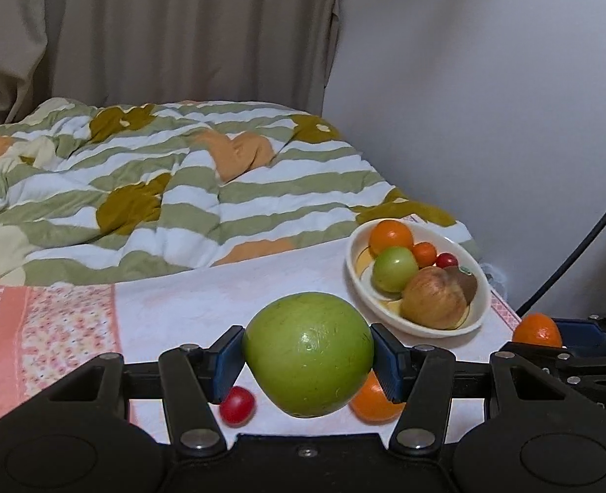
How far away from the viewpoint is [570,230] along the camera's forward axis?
0.710 metres

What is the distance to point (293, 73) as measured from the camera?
1.461m

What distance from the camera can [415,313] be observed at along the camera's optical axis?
1.215 ft

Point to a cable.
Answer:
(603, 222)

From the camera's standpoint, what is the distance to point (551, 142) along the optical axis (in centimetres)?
70.7

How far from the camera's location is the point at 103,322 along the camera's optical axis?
32.6 cm

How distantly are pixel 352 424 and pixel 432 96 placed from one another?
0.982m

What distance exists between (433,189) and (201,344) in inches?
36.85

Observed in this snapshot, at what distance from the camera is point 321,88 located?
1.431 metres

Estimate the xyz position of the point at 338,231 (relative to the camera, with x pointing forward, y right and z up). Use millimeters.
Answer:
(730, 70, 31)

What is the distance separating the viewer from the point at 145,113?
1.095 meters

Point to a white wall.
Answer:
(480,80)

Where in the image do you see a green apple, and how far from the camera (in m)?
(308, 352), 0.120 m

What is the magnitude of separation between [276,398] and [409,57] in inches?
45.73

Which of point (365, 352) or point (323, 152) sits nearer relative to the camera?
point (365, 352)

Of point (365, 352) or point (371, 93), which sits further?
point (371, 93)

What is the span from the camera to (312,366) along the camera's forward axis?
4.69 inches

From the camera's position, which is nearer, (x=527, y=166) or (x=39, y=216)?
(x=39, y=216)

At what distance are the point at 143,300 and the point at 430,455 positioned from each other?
14.16 inches

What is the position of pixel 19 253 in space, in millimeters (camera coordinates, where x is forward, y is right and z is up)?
(553, -548, -12)
